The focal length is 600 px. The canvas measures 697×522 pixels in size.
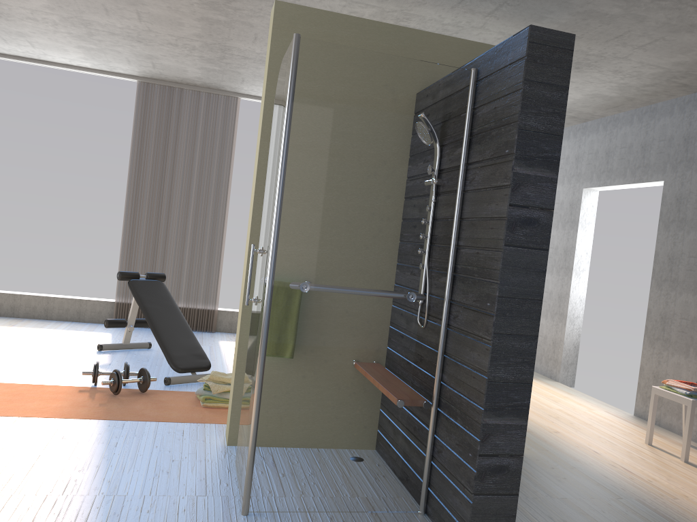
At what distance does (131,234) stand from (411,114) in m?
4.86

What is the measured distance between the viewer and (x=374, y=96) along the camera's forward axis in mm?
2635

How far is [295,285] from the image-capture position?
2601 mm

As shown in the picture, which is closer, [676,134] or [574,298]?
[676,134]

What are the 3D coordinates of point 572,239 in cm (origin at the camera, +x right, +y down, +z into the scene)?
(237, -23, 639)

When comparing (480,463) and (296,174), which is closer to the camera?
(480,463)

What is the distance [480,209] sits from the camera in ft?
8.51

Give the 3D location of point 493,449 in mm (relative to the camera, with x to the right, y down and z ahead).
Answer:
(580, 754, 2411)

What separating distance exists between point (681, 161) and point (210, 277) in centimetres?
487

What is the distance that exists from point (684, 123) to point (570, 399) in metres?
2.61

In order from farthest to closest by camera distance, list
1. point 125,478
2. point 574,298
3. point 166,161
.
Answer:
point 166,161
point 574,298
point 125,478

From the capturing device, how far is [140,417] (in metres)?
3.73

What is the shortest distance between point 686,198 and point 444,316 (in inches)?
129

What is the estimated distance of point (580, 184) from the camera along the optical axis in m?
6.36

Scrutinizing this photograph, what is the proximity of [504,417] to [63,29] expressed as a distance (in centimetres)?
489

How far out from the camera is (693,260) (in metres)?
4.81

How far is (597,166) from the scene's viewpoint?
610 centimetres

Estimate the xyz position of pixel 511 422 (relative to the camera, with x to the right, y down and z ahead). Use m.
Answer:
(0.65, 0.65, 2.42)

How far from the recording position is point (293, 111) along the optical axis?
8.38 ft

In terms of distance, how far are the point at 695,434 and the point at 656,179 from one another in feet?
7.06

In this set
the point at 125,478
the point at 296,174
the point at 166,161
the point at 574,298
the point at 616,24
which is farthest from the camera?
the point at 166,161

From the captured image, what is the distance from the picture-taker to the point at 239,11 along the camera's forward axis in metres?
4.28

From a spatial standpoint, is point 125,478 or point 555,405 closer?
point 125,478
